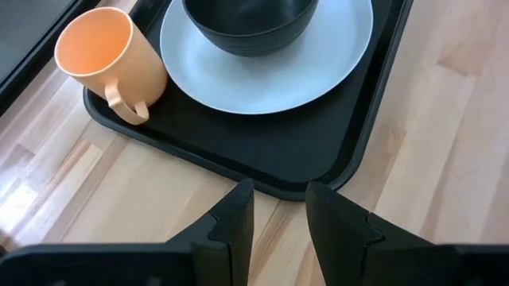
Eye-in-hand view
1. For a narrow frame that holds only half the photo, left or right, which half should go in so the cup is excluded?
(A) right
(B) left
(A) right
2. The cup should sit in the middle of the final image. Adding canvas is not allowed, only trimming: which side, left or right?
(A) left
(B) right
(B) right
